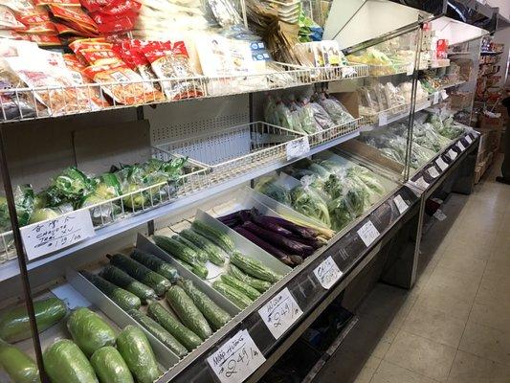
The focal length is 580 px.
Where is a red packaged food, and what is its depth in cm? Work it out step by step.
Pixel: (122, 84)
Opposite edges: (85, 68), (161, 100)
Apparent size = √((161 − 85)² + (100 − 68)²) = 82 px
True size ≈ 20.3 cm
Depth = focal length × true size ÷ apparent size = 580 × 20.3 ÷ 82 = 143.6 cm
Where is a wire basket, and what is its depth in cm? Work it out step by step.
Pixel: (236, 148)
Opposite edges: (158, 146), (301, 135)
Apparent size = √((301 − 158)² + (146 − 135)²) = 143 px
True size ≈ 54.6 cm
Depth = focal length × true size ÷ apparent size = 580 × 54.6 ÷ 143 = 221.5 cm
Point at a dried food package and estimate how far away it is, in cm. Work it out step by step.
Pixel: (52, 86)
Opposite edges: (6, 57), (97, 109)
Apparent size = √((97 − 6)² + (109 − 57)²) = 105 px
True size ≈ 23.4 cm
Depth = focal length × true size ÷ apparent size = 580 × 23.4 ÷ 105 = 129.3 cm
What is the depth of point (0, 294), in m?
1.588
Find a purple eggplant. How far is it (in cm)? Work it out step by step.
Pixel: (279, 240)
Opposite edges: (242, 225), (311, 254)
Apparent size = √((311 − 242)² + (254 − 225)²) = 75 px
True size ≈ 25.2 cm
Depth = focal length × true size ÷ apparent size = 580 × 25.2 ÷ 75 = 194.9 cm
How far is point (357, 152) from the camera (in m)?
2.966
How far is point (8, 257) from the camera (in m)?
1.245
